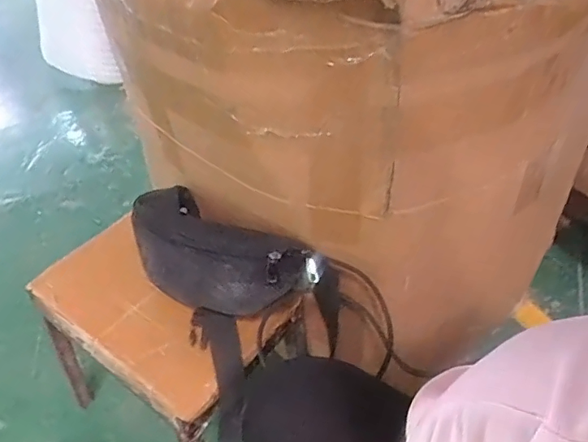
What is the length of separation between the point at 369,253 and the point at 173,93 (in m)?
0.279

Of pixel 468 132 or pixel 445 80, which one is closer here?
pixel 445 80

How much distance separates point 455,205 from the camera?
53.1cm

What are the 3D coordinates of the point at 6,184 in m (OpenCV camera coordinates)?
(-0.704, -0.090, 1.280)

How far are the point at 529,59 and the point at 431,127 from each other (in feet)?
0.333

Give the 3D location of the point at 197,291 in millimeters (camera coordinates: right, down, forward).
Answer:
(-109, 79, 592)

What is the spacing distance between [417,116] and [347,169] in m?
0.084

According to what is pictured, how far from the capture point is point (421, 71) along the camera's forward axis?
43.4 cm

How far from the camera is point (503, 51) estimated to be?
447mm

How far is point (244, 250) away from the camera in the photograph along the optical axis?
1.832 feet

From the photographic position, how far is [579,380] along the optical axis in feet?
0.659

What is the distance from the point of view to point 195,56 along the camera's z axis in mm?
494

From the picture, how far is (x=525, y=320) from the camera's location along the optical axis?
95.0 cm

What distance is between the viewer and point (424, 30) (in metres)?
0.412

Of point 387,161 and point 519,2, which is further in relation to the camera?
point 387,161

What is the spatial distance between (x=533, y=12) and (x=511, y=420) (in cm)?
36.4

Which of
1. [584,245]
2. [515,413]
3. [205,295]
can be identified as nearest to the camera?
[515,413]

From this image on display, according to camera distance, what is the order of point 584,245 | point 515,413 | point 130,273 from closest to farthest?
point 515,413 < point 130,273 < point 584,245

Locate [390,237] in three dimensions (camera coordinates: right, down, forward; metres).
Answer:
(0.101, 0.017, 0.548)

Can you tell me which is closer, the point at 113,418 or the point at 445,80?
the point at 445,80

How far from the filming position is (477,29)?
423mm

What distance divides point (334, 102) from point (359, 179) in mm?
86

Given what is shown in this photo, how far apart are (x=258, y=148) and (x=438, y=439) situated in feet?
1.107
